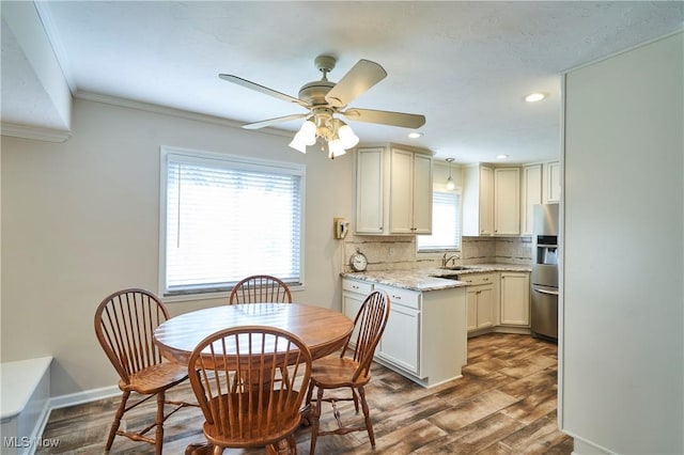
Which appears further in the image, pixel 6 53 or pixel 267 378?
pixel 267 378

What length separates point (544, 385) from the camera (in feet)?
9.77

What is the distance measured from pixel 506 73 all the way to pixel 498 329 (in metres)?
3.66

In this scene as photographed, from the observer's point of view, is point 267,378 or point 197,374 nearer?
point 197,374

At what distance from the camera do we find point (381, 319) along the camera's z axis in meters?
2.15

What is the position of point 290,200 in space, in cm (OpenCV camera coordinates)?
(-56, -29, 357)

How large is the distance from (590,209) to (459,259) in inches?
124

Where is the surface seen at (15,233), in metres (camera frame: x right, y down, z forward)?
(-2.34, 0.04, 2.37)

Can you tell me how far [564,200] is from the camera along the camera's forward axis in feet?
6.79

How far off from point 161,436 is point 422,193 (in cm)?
348

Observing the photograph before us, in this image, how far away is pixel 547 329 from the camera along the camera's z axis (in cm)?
416

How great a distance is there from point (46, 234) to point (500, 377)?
400 centimetres

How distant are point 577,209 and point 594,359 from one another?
884mm

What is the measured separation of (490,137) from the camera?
11.6 ft

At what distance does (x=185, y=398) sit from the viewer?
2.64 m

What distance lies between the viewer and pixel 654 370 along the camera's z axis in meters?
1.71

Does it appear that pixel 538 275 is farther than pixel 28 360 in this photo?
Yes

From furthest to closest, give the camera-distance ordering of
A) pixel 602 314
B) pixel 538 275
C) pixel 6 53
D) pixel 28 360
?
pixel 538 275, pixel 28 360, pixel 602 314, pixel 6 53

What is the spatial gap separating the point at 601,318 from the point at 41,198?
12.6ft

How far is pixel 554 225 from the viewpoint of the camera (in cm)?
412

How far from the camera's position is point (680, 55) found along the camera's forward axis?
1635 mm

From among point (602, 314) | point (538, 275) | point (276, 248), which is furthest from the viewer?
point (538, 275)

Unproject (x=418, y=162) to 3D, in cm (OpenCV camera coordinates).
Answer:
(96, -81, 414)
